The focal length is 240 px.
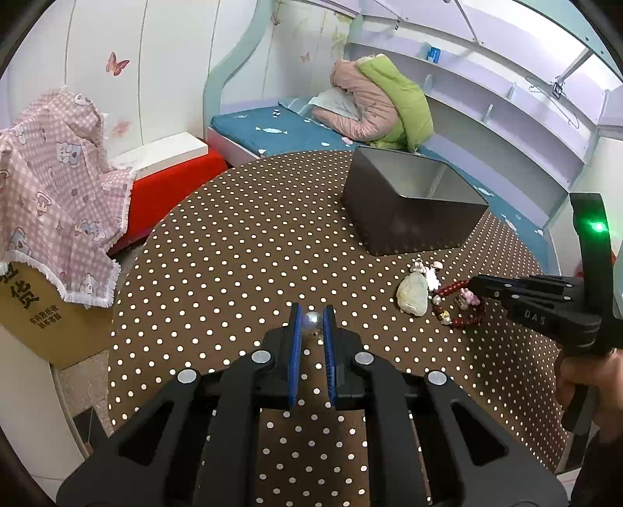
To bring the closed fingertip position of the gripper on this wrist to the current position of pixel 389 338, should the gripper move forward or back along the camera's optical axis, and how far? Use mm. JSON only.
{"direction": "forward", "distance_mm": 33}

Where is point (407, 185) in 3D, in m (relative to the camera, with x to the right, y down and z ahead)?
(0.125, -0.086, 0.286)

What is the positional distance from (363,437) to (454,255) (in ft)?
0.72

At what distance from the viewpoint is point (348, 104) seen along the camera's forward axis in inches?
46.67

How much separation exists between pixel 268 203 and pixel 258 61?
1427mm

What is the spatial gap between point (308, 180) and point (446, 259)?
7.52 inches

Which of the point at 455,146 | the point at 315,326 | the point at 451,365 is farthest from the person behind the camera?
the point at 455,146

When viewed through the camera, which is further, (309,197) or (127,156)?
(127,156)

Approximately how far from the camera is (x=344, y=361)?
0.07 m

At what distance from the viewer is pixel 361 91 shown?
1.08 meters

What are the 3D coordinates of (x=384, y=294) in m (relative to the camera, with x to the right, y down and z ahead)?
(0.060, 0.036, 0.191)

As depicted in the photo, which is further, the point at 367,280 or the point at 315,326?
the point at 367,280

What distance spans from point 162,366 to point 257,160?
27.2 cm

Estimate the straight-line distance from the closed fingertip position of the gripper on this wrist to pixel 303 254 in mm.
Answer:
82

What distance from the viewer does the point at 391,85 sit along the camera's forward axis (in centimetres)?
103.9

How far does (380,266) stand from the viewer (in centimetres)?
21.2

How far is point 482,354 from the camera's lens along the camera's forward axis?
160 mm

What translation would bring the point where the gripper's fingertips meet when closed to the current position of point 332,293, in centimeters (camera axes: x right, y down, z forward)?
(1.6, -0.2, 5.3)

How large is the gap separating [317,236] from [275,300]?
0.08 metres

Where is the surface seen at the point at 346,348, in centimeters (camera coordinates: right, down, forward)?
(1.3, 3.6, 8.2)

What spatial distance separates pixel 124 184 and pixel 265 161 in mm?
856

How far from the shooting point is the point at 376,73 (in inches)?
40.52

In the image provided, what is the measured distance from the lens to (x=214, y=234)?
0.667 feet

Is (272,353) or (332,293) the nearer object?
(272,353)

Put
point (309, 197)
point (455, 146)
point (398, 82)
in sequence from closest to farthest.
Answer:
1. point (309, 197)
2. point (398, 82)
3. point (455, 146)

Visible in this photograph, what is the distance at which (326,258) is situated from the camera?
0.21 m

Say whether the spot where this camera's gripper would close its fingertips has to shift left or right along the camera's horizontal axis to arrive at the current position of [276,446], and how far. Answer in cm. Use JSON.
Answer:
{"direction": "left", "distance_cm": 2.0}
